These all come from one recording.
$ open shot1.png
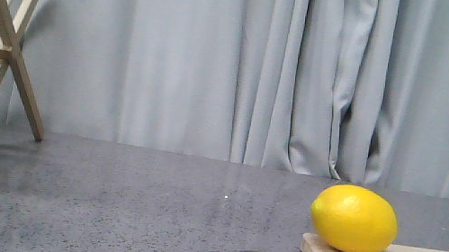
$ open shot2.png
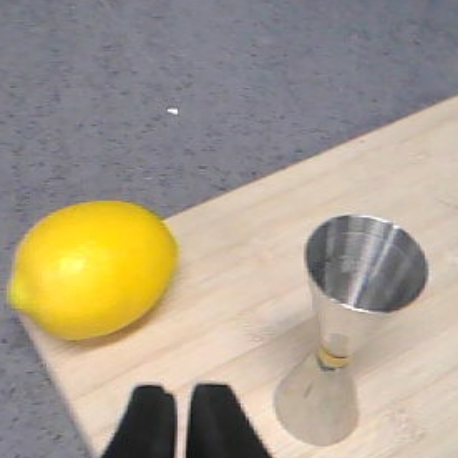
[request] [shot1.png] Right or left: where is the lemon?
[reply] Right.
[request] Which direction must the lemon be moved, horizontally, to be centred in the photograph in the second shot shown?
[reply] Right.
